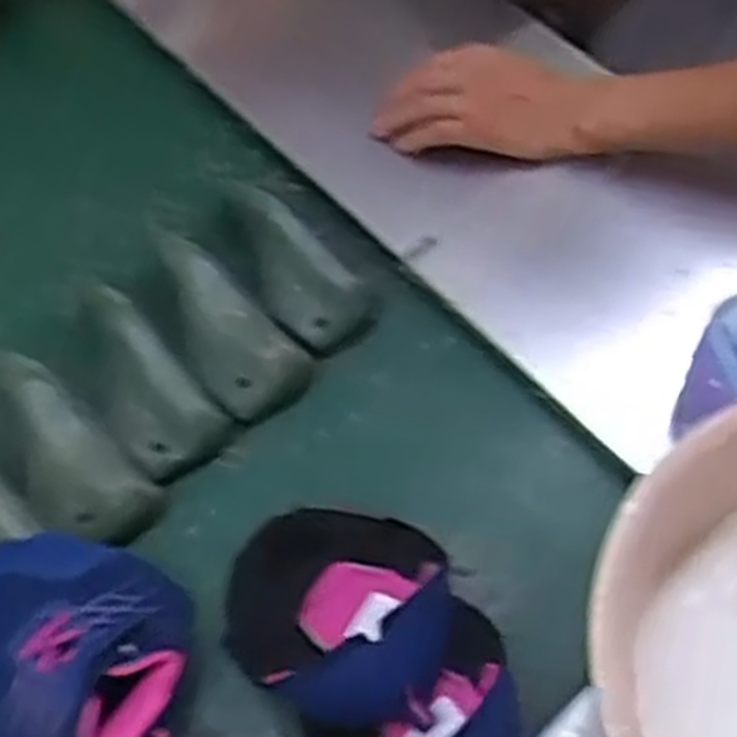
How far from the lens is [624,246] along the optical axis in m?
0.859

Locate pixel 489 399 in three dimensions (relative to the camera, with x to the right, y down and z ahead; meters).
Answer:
(0.086, 0.022, 0.818)

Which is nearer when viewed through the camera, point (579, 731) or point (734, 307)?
point (579, 731)

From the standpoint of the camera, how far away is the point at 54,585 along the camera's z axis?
0.712 metres

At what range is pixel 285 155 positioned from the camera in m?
0.928

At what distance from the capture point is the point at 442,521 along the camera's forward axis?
0.782m

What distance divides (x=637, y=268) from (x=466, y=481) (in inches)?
8.52

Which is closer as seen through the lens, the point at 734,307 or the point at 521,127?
the point at 734,307

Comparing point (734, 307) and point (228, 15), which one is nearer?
point (734, 307)

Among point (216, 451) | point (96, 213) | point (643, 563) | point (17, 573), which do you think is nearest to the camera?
point (643, 563)

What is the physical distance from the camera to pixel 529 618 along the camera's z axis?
0.770 metres

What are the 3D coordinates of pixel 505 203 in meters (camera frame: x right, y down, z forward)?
(0.104, -0.125, 0.859)

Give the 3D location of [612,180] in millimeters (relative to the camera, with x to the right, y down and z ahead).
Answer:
(190, -146, 879)

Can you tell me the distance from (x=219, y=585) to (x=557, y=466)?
0.242 metres

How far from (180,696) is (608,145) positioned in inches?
20.02

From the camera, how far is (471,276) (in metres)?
0.862

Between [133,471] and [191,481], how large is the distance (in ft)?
0.132

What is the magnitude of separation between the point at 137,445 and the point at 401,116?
0.320 m

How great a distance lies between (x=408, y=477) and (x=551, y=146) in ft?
0.953

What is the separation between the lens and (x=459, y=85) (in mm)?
859

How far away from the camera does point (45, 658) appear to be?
698 millimetres

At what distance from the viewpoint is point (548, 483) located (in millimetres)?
789

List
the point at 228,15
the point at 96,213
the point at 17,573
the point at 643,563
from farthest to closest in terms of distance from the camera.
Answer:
the point at 228,15, the point at 96,213, the point at 17,573, the point at 643,563
